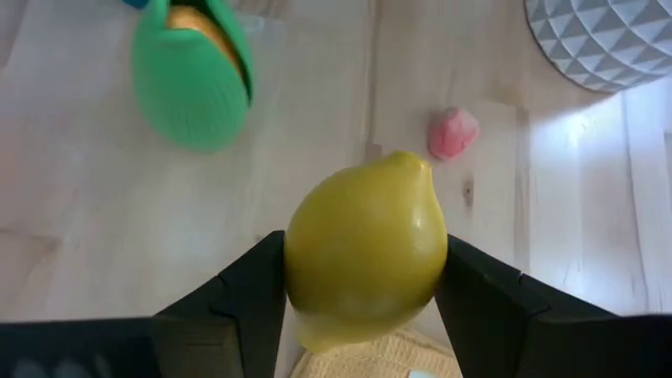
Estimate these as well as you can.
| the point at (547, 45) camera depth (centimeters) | 24.6 |
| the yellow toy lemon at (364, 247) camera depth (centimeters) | 8.1 |
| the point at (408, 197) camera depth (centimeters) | 8.4 |
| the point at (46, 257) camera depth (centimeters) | 15.6 |
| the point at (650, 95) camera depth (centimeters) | 27.5 |
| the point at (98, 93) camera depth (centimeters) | 17.3 |
